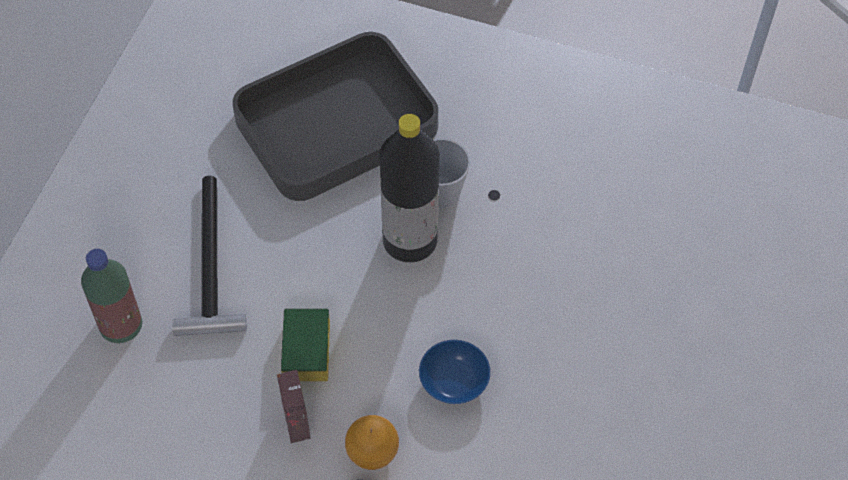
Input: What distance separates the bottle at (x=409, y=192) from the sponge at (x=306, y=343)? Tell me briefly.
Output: Looks like 0.9 ft.
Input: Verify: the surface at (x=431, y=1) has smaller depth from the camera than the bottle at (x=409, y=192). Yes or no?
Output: No
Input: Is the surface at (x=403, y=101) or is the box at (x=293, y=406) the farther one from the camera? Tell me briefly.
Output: Looks like the surface at (x=403, y=101).
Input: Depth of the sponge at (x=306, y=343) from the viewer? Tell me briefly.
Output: Estimated at 7.0 ft.
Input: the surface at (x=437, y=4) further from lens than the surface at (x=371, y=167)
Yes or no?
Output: Yes
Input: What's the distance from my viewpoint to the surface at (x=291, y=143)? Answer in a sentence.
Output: It's roughly 7.8 ft from the lens.
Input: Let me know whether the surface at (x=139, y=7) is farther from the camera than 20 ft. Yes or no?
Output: No
